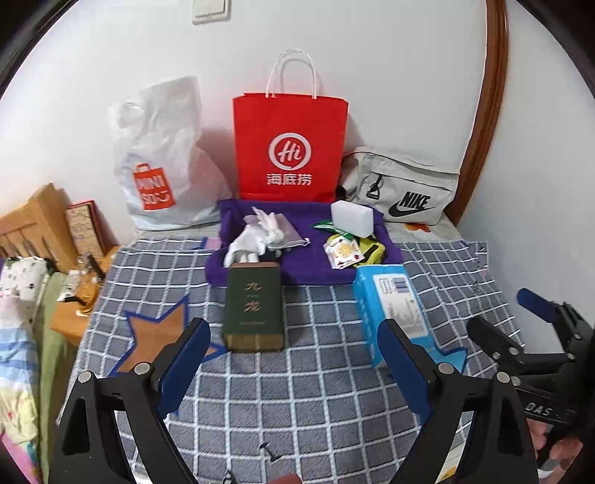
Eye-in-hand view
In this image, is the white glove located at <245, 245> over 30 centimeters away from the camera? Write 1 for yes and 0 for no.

1

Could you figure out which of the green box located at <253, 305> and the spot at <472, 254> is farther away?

The spot at <472, 254>.

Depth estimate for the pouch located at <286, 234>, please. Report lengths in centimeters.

44.2 centimeters.

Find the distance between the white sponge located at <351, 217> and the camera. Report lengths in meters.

0.401 meters.

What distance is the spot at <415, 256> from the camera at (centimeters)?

46.3 centimeters.

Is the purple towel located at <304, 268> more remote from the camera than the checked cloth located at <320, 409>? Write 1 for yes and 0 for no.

1

